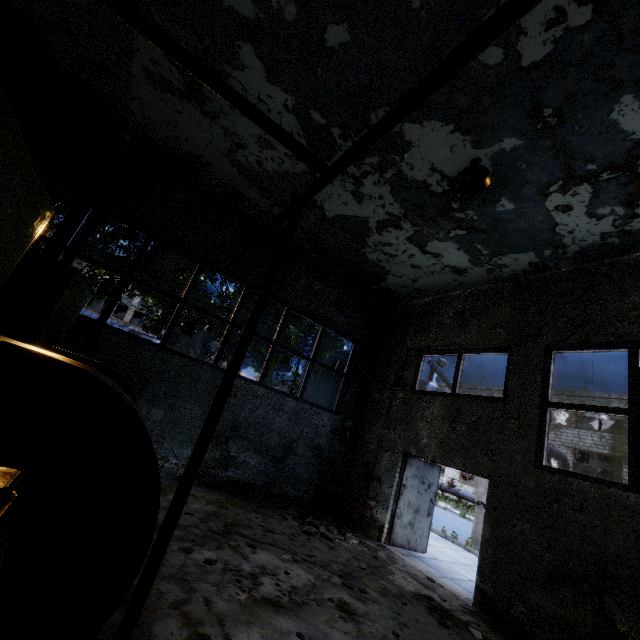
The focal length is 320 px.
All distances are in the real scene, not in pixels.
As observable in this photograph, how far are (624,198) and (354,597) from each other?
294 inches

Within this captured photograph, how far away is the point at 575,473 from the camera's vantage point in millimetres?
5477

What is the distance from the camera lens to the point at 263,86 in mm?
5344

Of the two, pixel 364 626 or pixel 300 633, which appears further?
pixel 364 626

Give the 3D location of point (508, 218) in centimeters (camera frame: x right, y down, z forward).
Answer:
(371, -200, 630)

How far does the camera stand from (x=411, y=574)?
6.38 metres

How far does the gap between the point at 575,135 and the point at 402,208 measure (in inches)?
119

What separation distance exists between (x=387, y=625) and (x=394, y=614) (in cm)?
43

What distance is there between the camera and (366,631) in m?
3.88

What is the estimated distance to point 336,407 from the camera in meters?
9.78

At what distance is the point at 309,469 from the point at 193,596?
5.82 metres

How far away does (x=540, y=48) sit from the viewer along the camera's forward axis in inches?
150

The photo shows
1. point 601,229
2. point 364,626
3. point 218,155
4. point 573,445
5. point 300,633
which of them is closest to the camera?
point 300,633

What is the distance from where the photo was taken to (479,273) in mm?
8219

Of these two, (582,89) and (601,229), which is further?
(601,229)

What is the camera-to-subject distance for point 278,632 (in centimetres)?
332

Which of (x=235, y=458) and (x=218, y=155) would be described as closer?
(x=218, y=155)

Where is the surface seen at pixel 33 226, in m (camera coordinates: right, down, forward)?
(-2.20, -0.72, 2.46)

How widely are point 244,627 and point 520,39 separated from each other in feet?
23.5

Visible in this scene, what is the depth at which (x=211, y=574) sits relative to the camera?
3.98m

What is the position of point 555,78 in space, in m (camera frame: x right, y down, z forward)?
(2.96, -3.04, 4.03)

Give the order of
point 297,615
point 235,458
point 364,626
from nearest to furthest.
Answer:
point 297,615 < point 364,626 < point 235,458

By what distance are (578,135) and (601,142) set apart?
334mm
